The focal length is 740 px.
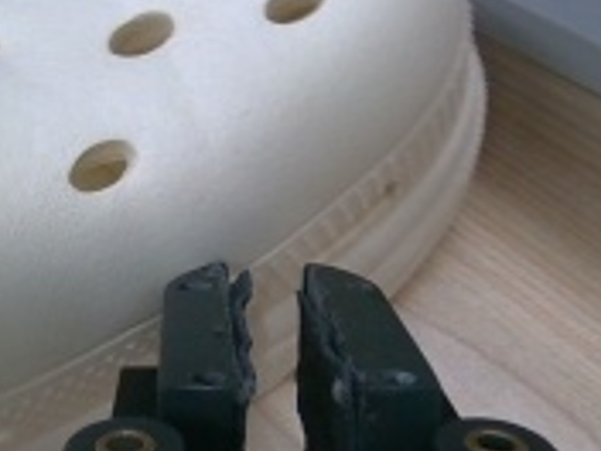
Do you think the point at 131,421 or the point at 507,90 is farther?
the point at 507,90

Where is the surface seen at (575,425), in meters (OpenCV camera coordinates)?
(0.049, 0.036, 0.139)

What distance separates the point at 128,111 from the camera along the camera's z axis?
0.092m

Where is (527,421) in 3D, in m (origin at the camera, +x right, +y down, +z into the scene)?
(0.041, 0.036, 0.139)

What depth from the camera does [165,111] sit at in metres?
0.093

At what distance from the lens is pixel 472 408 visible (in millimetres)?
140

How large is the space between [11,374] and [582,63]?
0.460ft

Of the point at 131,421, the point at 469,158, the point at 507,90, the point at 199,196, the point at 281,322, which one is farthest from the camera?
the point at 507,90

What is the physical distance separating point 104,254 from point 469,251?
91 mm

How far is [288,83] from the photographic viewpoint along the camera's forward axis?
98 mm

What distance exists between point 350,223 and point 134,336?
46mm

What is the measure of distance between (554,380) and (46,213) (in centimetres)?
10.2

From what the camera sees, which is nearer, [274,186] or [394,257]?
[274,186]

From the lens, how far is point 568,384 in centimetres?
14.3

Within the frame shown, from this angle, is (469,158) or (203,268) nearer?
(203,268)

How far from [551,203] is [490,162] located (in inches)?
0.61

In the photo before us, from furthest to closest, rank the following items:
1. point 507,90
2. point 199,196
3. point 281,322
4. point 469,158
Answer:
point 507,90
point 469,158
point 281,322
point 199,196

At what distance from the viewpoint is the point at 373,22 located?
0.105 m

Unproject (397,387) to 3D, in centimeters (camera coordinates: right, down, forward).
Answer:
(0.9, 1.6, 7.4)

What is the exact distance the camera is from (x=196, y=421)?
72mm

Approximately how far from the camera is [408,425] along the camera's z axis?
0.075m

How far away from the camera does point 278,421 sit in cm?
13.0
